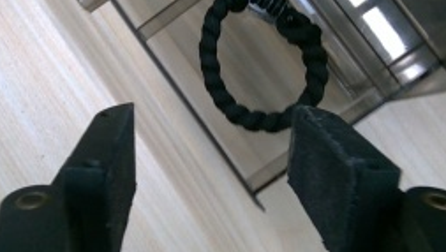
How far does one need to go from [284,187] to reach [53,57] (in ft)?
0.443

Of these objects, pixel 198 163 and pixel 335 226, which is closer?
pixel 335 226

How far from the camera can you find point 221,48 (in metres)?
0.194

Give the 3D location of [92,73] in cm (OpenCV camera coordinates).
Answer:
(-6.7, -2.7, 19.0)

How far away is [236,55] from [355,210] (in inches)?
5.10

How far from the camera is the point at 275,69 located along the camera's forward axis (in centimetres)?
19.5

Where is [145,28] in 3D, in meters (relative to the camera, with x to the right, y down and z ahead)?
(-0.040, -0.050, 0.192)

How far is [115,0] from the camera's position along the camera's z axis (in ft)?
0.629

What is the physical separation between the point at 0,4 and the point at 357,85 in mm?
189

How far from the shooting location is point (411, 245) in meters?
0.068

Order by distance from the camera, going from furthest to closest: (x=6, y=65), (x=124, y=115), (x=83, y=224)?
1. (x=6, y=65)
2. (x=124, y=115)
3. (x=83, y=224)

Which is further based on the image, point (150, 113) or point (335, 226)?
point (150, 113)

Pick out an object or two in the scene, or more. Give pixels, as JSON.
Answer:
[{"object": "black braided ring", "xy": [261, 53]}]

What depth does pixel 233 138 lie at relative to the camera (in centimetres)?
19.3

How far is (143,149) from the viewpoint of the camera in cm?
19.0

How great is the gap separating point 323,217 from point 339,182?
0.038 feet

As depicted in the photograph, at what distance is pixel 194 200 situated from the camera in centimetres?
19.1

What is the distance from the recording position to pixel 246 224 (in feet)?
0.631
